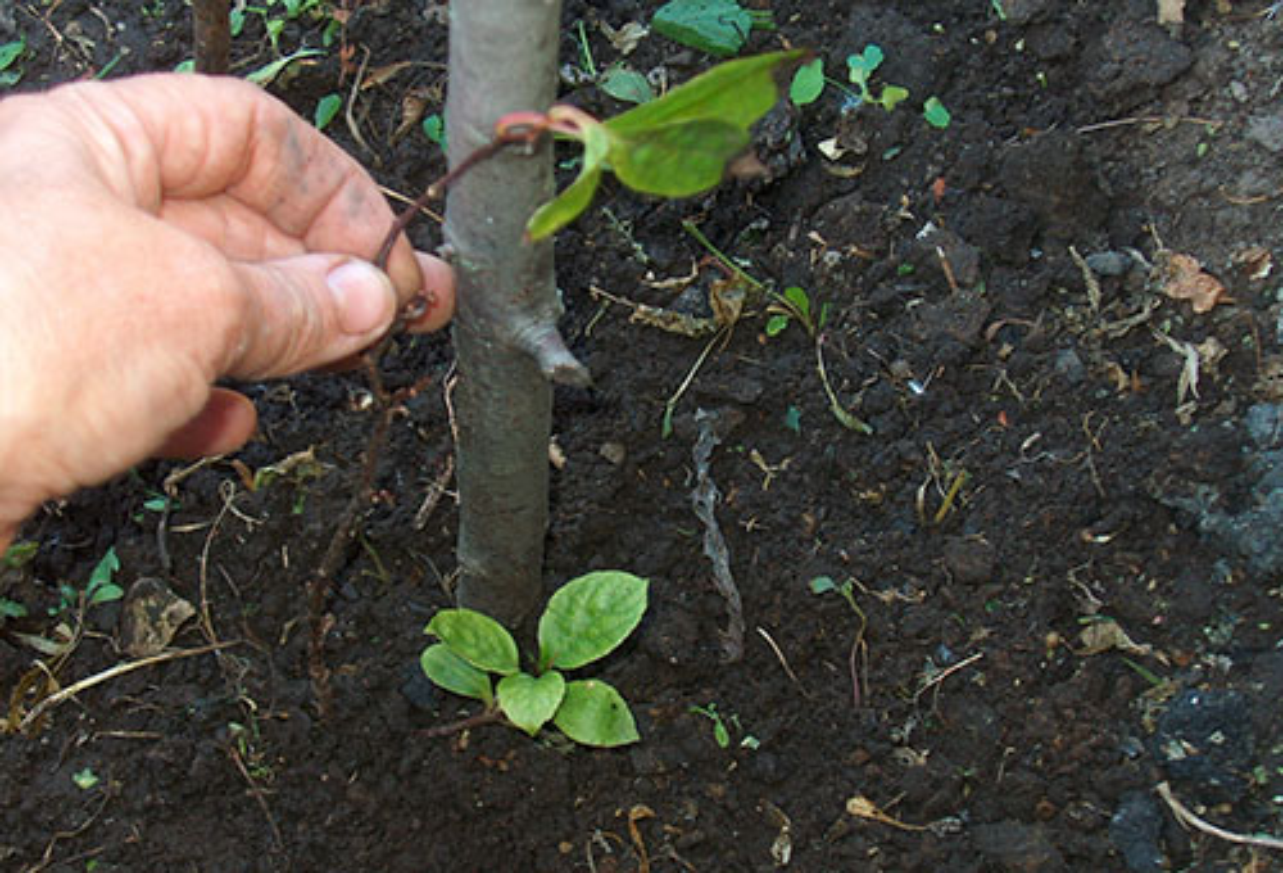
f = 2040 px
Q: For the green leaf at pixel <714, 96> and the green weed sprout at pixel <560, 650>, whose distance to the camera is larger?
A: green weed sprout
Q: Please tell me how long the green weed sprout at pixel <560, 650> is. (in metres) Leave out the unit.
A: 0.092
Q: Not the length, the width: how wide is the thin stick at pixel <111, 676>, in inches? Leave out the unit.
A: 0.2
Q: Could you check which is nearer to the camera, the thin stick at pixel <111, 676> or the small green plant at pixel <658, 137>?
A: small green plant
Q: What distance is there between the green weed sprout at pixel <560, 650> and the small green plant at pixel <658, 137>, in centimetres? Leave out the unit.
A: 33.0
